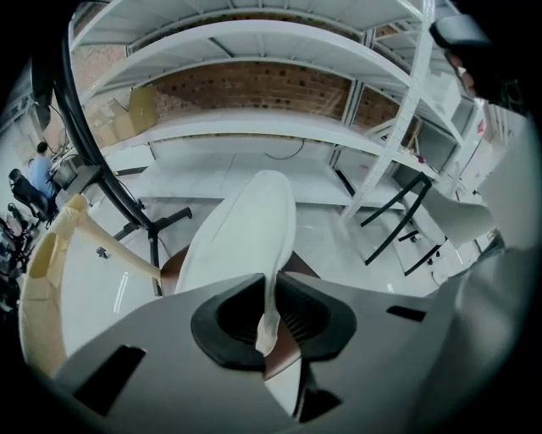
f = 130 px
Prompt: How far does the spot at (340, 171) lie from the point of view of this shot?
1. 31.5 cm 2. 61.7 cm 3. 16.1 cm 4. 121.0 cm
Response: 4

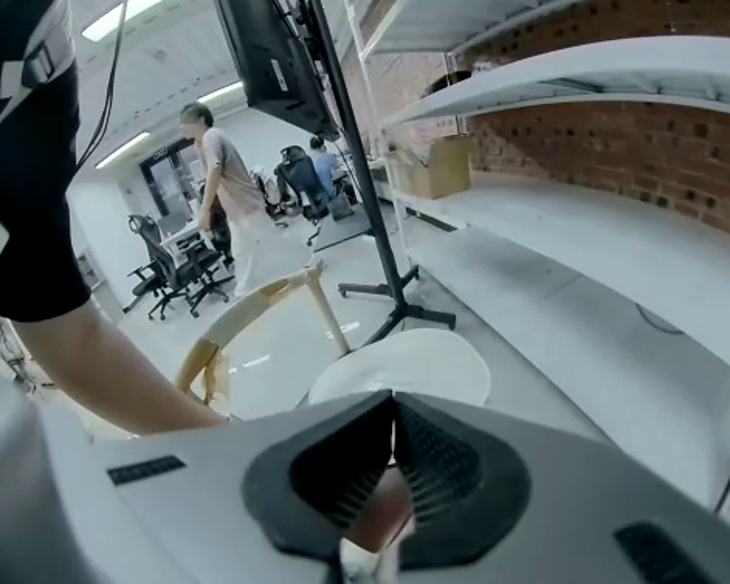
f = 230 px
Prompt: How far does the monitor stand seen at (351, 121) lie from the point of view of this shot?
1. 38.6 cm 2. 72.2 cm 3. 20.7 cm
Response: 2

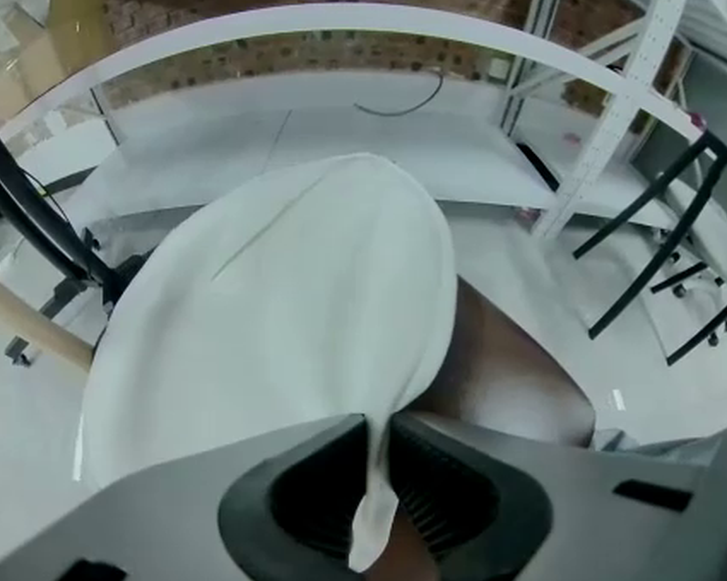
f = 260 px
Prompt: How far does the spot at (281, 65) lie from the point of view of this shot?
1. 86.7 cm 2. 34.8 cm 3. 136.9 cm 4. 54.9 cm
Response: 1

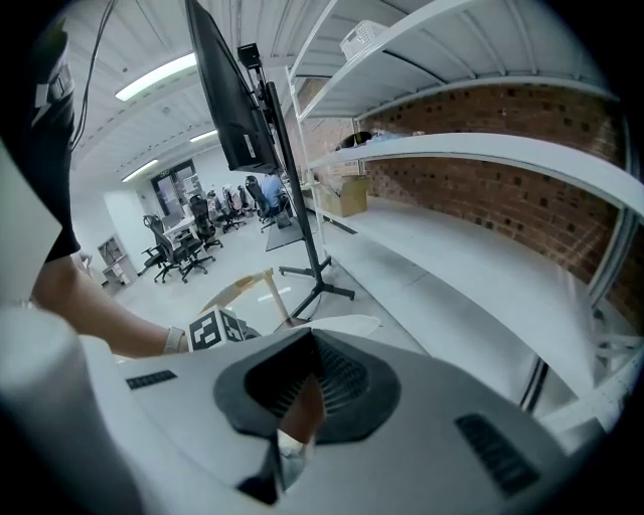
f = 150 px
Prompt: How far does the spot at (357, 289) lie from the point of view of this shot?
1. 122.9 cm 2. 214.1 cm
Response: 1

